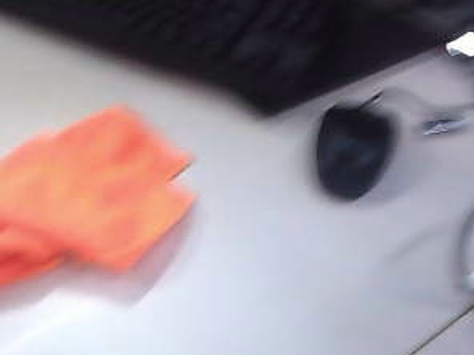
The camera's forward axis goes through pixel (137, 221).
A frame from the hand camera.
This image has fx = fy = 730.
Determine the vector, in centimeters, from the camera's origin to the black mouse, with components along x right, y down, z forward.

[17.3, -6.8, 57.3]

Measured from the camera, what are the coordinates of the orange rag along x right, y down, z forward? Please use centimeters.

[-3.8, -2.2, 55.5]

